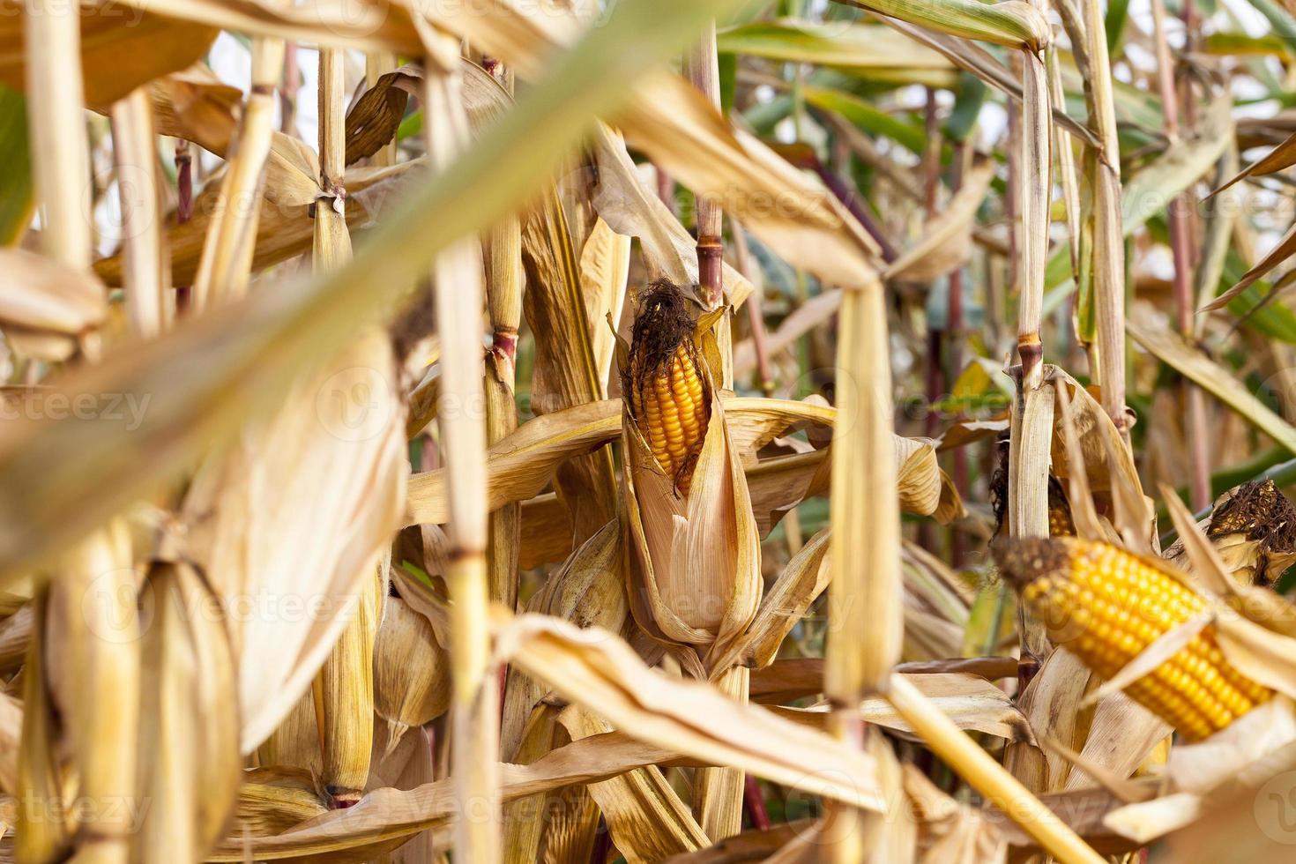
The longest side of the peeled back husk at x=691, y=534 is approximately 0.22 m.
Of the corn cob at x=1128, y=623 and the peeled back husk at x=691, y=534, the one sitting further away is the peeled back husk.
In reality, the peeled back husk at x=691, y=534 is 0.08 m wide.
